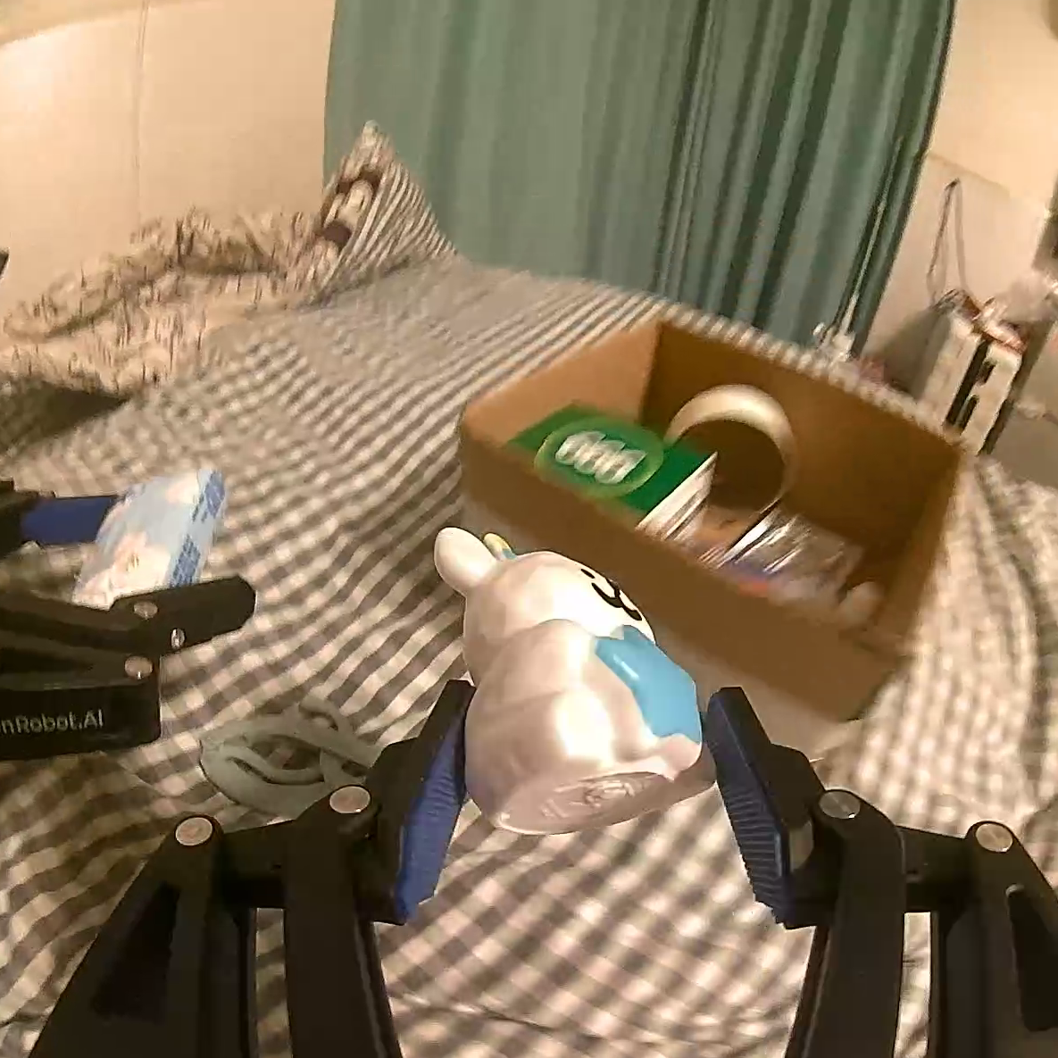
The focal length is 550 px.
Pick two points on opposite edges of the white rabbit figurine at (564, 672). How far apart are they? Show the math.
Physical span ~ 3.8 cm
Edge pixels: (474, 685), (670, 658)
Apparent span = sqrt((670 - 474)**2 + (685 - 658)**2) = 198 px
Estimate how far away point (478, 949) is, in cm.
17.1
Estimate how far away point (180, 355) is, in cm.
42.2
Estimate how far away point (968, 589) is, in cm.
35.0
